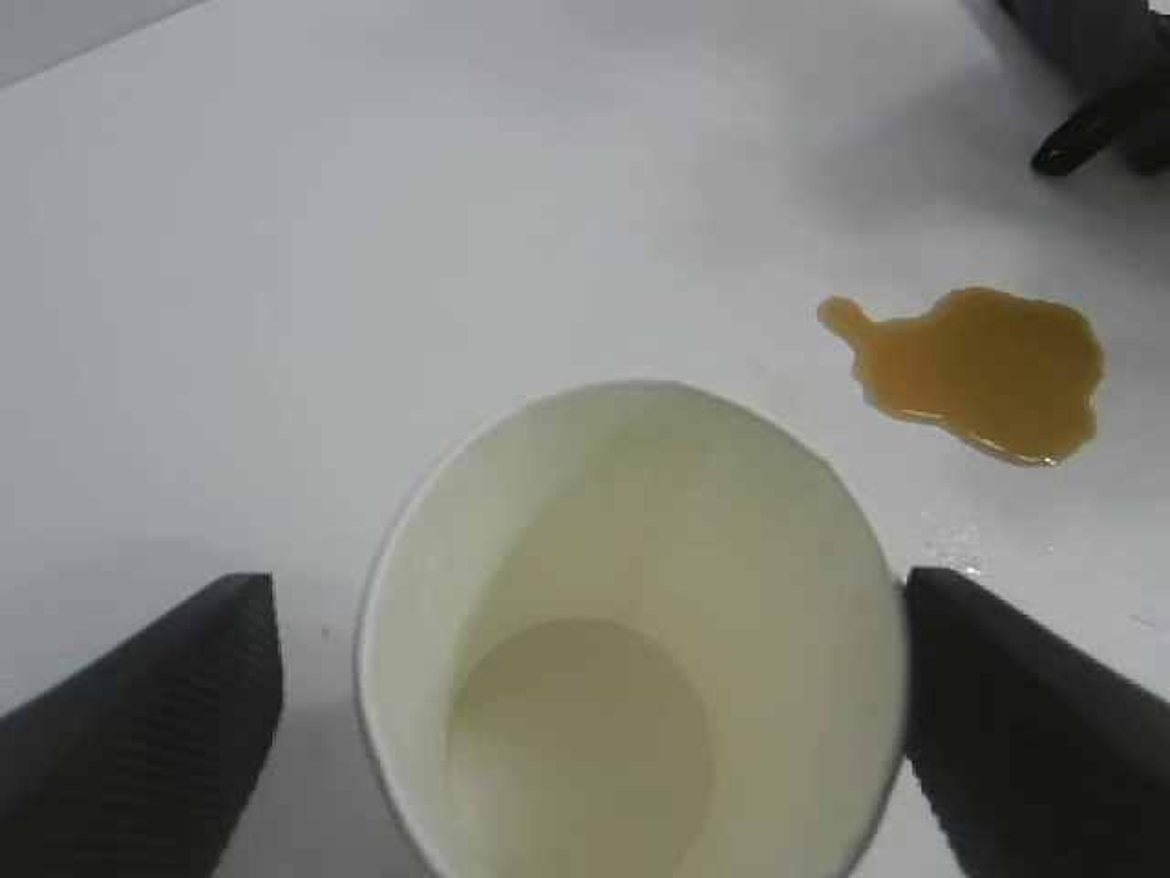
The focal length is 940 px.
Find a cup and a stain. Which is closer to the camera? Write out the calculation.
Cup: at (677, 741), depth: about 18.1 cm
Stain: at (997, 366), depth: about 25.8 cm
Depths: 18.1 < 25.8
Answer: cup
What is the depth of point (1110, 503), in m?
0.24
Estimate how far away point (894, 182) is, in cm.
29.2
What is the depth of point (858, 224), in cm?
28.1
